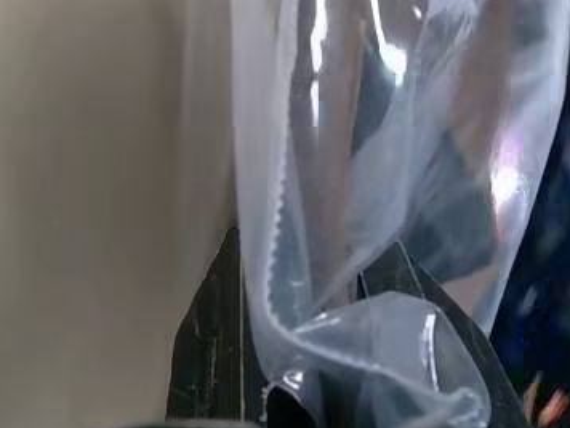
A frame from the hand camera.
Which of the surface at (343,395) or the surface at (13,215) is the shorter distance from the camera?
surface at (343,395)
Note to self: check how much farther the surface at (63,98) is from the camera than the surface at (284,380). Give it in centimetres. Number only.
7.5
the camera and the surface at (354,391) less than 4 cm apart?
No
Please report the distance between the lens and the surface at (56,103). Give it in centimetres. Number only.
14.5
